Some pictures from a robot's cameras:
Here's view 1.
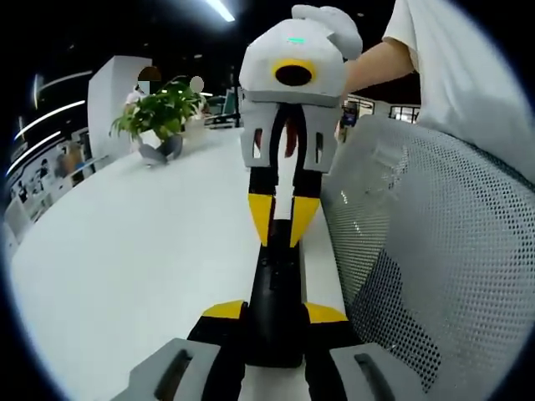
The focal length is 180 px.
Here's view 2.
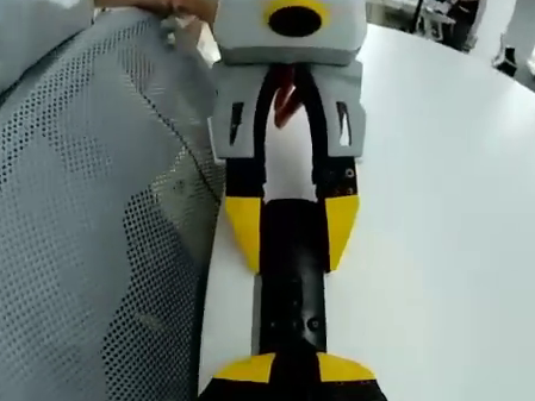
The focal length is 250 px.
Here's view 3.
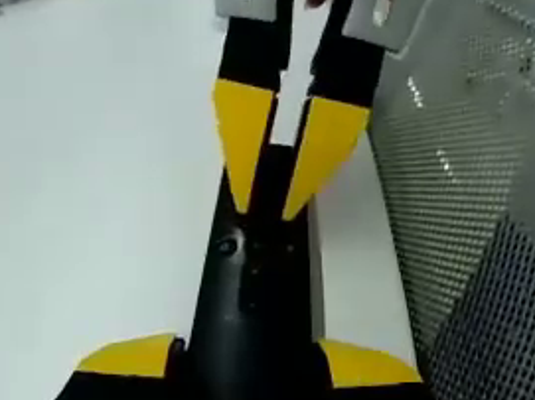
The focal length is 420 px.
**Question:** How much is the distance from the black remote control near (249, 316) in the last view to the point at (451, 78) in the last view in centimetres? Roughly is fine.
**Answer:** My estimate is 16cm.

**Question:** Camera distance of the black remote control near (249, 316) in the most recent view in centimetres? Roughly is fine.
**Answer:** The camera is 15cm from the black remote control near (249, 316) in the most recent view.

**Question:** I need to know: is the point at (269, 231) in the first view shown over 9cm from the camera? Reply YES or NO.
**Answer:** YES.

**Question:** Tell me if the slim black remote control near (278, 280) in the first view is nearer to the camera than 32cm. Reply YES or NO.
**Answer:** YES.

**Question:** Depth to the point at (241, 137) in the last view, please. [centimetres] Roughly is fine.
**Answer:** Somewhere near 16cm.

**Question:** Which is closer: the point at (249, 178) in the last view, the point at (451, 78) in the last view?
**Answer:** Going with the point at (249, 178) in the last view.

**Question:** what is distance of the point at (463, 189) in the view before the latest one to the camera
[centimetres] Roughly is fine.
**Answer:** That's 19cm.

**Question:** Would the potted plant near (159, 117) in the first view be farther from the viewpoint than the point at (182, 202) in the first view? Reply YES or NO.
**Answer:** YES.

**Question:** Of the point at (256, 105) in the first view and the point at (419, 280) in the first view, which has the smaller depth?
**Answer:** The point at (419, 280) in the first view is nearer.

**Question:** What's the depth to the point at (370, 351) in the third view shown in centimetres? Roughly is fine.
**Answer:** Approximately 10cm.

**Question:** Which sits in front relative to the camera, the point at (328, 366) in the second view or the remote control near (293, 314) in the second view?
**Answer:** The point at (328, 366) in the second view sits closer.

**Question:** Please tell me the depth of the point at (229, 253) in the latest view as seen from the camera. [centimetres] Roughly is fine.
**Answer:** 17cm from the camera.

